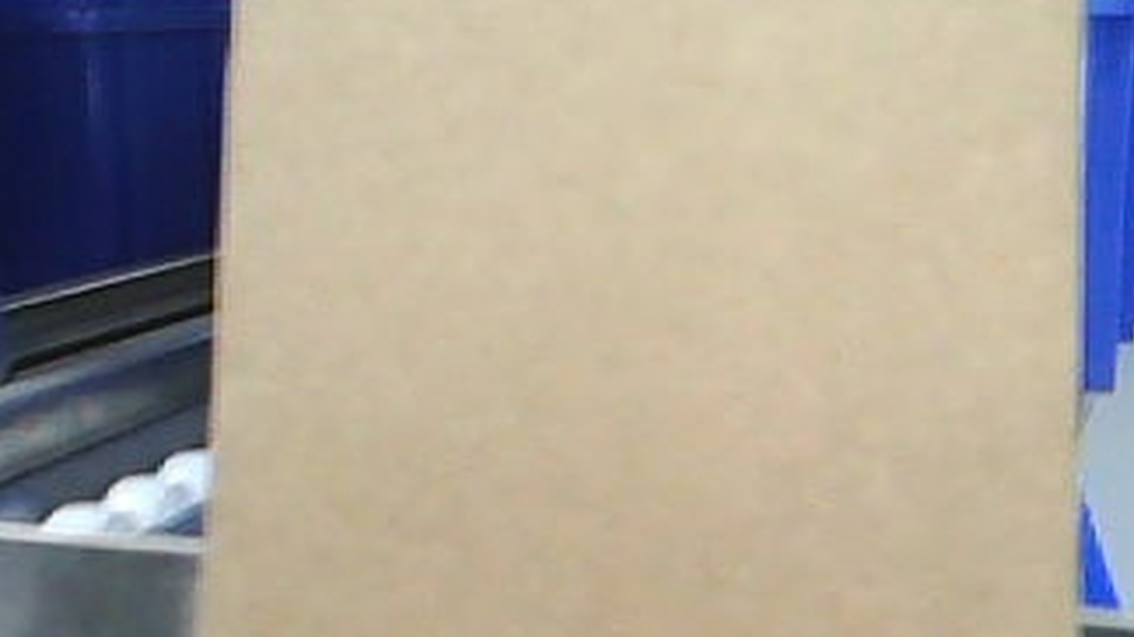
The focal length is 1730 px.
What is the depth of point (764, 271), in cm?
9.3
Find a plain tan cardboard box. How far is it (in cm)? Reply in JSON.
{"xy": [649, 257], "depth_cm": 9.4}
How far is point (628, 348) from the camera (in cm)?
9.4
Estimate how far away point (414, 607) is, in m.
0.094
